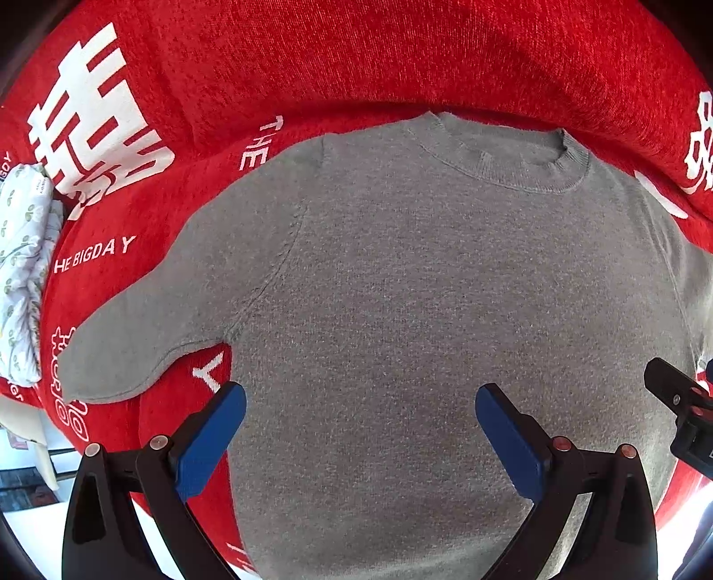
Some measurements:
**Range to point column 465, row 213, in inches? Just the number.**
6.6

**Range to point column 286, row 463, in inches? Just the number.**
5.3

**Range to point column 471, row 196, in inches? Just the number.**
6.7

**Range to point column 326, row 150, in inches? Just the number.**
7.5

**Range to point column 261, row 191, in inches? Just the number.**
7.2

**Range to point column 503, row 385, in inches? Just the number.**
5.3

